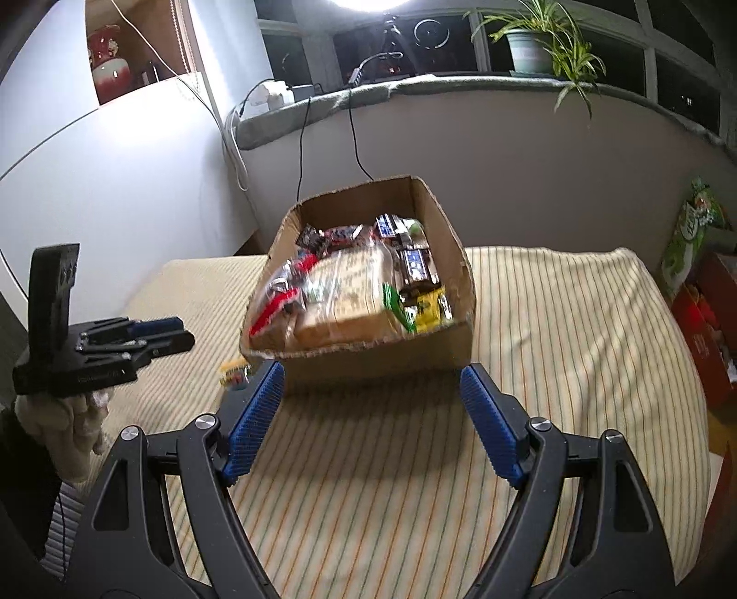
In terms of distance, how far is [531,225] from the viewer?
54.6 cm

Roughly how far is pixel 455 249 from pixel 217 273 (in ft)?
1.150

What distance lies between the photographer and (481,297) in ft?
0.822

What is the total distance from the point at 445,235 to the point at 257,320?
0.176 m

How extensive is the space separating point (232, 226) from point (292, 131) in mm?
306

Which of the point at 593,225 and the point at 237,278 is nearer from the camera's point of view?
the point at 237,278

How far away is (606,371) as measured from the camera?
0.523ft

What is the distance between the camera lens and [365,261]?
249 mm

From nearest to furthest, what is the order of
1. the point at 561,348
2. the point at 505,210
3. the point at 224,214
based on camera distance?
the point at 561,348 < the point at 505,210 < the point at 224,214

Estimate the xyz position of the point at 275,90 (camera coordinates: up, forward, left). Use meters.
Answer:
(0.460, 0.507, 0.216)

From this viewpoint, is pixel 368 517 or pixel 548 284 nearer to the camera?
pixel 368 517

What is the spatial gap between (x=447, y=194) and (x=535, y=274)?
361mm

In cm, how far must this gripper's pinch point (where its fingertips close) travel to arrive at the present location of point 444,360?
7.2

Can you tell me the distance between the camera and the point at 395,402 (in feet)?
0.641

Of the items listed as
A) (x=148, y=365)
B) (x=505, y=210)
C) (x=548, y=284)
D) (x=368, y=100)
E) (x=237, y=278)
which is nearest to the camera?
(x=148, y=365)

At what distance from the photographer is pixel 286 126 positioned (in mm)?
548

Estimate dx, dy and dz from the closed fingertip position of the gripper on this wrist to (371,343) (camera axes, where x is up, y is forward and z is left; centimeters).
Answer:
(0.6, 3.1, 0.1)

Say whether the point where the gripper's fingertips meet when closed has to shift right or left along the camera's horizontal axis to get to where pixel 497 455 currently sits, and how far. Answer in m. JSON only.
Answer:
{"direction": "right", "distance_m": 0.039}

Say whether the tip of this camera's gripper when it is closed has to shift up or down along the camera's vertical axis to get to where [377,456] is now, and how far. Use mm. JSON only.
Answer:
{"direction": "down", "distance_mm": 74}

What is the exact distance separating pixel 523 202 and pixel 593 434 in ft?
1.674

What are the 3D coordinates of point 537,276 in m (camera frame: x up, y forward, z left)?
(0.015, 0.251, -0.169)

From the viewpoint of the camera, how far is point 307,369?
0.180 meters

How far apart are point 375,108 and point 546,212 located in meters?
0.419

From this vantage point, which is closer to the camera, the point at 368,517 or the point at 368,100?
the point at 368,517

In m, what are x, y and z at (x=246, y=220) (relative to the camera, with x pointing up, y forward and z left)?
(0.201, 0.743, 0.353)

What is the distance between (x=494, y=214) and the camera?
558 mm

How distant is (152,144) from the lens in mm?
416
